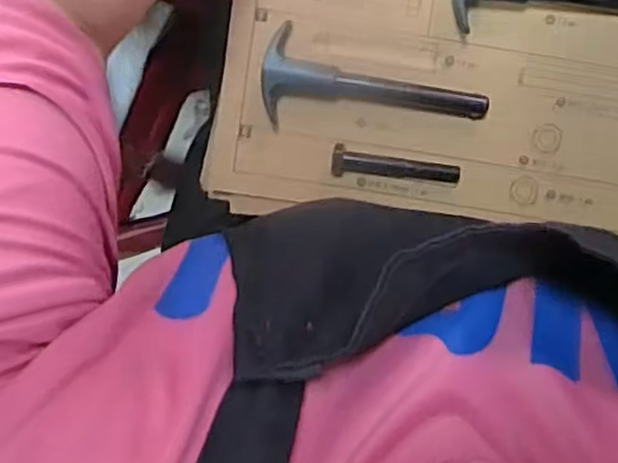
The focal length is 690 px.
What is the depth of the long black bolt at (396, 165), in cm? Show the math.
Edges: (331, 160), (460, 169)
Physical span: about 7.6 cm
Apparent span = sqrt((460 - 331)^2 + (169 - 160)^2) = 129 px
Depth = focal length * physical span / apparent span = 690 * 7.6 / 129 = 40.7 cm
